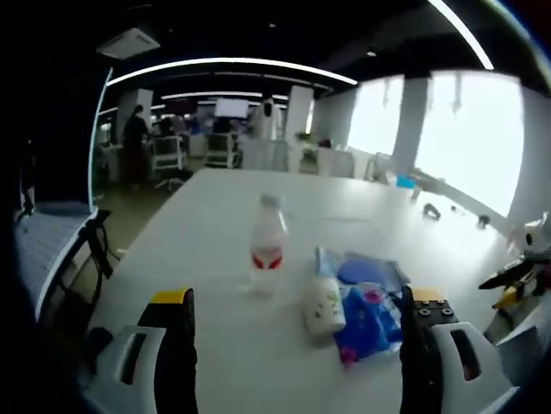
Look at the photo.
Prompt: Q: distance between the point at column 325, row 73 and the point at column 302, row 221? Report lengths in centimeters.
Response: 432

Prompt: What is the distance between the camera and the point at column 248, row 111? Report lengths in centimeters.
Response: 290

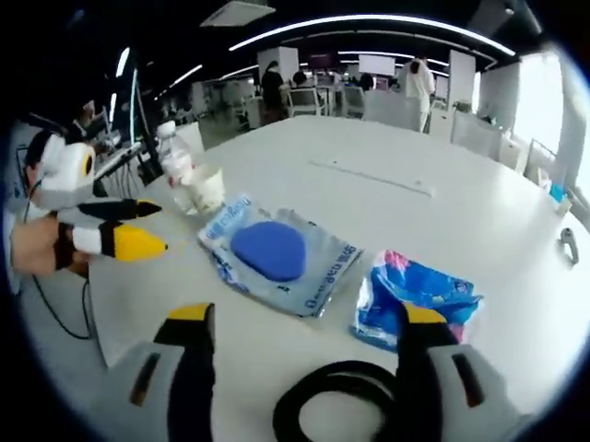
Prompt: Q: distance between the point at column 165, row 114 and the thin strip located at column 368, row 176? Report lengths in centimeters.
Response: 563

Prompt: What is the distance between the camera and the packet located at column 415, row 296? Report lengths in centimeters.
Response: 15

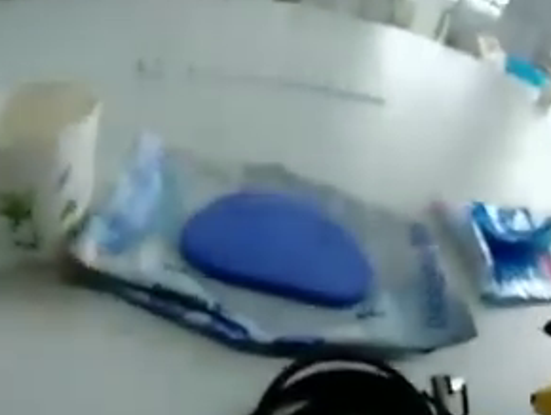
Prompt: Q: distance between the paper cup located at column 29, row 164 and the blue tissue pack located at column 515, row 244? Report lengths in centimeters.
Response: 33

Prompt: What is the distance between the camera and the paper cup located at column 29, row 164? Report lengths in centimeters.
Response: 15

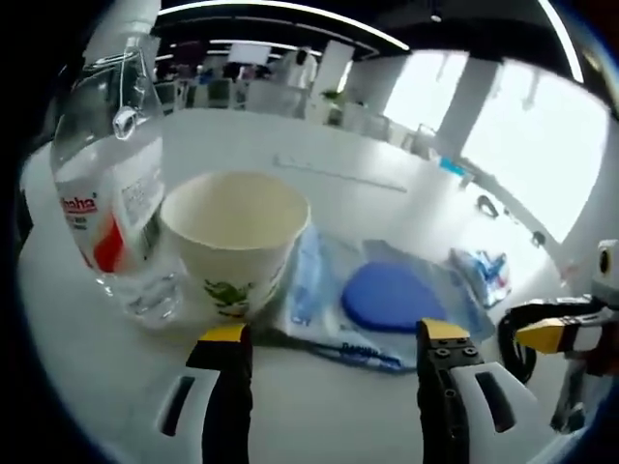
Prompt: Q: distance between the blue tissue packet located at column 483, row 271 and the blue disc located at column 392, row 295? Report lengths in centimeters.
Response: 17

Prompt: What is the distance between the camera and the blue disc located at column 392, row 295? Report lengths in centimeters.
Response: 17

